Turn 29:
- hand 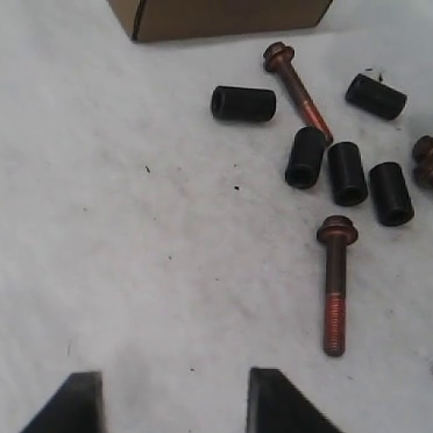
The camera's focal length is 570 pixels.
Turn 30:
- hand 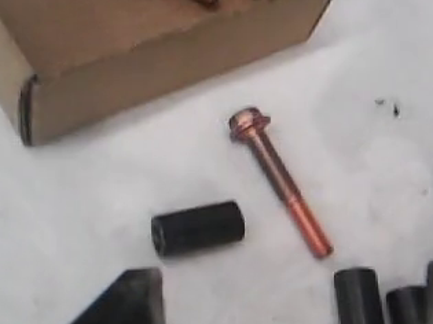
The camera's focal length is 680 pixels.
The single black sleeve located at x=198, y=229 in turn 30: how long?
about 3.6 cm

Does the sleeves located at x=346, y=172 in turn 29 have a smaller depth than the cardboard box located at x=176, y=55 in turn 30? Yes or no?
no

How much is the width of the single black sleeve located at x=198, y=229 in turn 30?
about 1.7 cm

